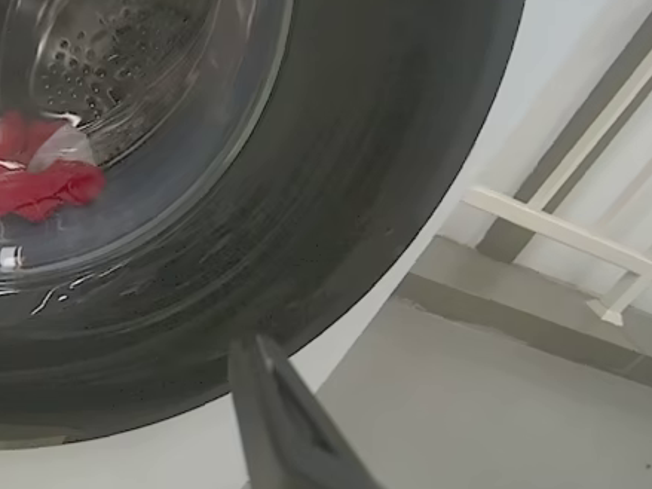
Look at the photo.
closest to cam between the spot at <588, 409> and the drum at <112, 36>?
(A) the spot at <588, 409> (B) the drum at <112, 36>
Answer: B
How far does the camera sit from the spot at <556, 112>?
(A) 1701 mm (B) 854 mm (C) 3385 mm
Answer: A
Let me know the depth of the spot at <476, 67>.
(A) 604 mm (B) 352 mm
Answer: B
